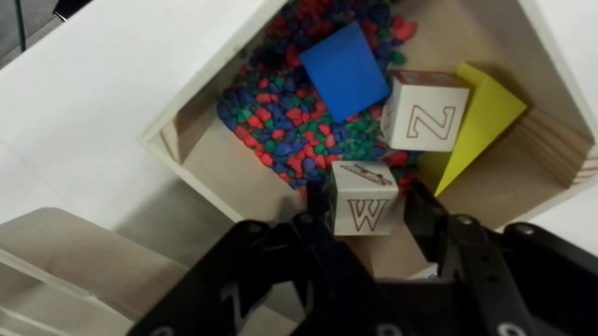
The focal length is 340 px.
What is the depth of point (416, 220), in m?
0.15
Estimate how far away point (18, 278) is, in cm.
19.8
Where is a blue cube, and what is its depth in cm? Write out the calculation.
Position in the image: (339, 61)
Edges: (327, 38), (365, 107)
Apparent size = sqrt((365 - 327)^2 + (107 - 38)^2) = 79 px
Actual size ≈ 3.6 cm
Depth = focal length * actual size / apparent size = 340 * 3.6 / 79 = 15.5 cm
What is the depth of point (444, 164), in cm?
16.7
